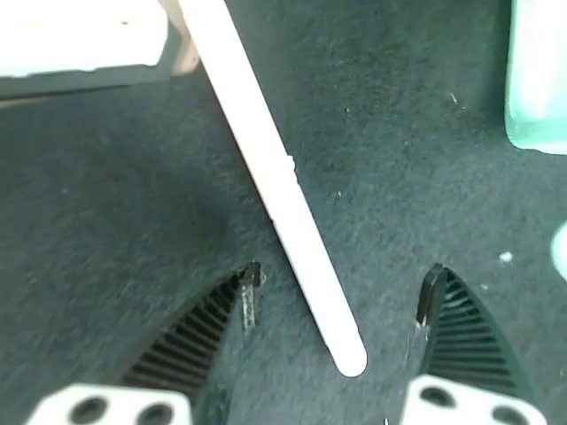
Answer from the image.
Point (473, 401) from point (242, 251), distance? I need it in mm.
116 mm
Determine whether point (438, 396) is positioned at a distance of less than 40 mm from the camera. Write 1 for yes and 0 for no.
0
Let me know the depth of point (160, 306). I need it in mm.
The camera is 162 mm from point (160, 306).
What is the true 3D distance from point (438, 396) to point (201, 304)? I need it in mm.
Somewhere around 62 mm.
Point (201, 304) and point (467, 402): which one is nearer to the camera?
I'd say point (467, 402).
